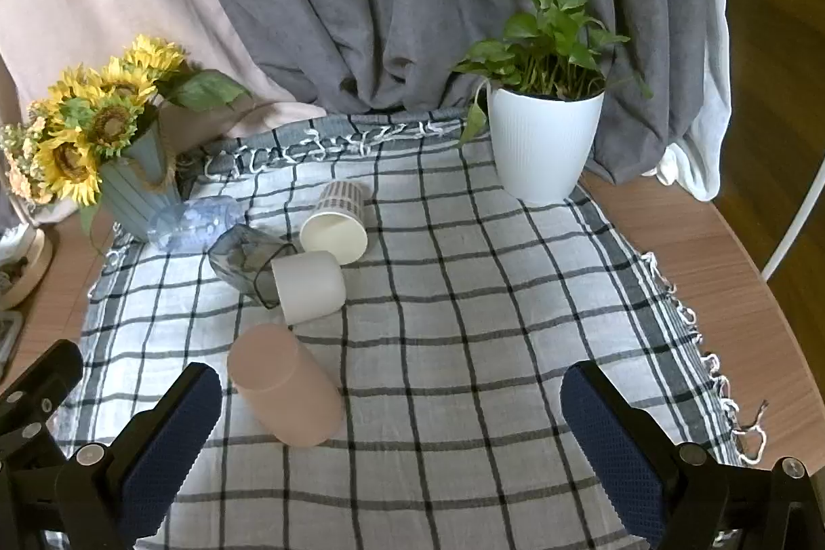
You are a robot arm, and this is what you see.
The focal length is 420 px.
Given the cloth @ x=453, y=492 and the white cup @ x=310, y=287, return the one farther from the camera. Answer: white cup
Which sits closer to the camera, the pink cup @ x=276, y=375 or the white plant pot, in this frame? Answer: pink cup
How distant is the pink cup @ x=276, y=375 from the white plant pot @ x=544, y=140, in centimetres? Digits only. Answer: 35.9
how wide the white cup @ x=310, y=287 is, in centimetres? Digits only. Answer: 6.5
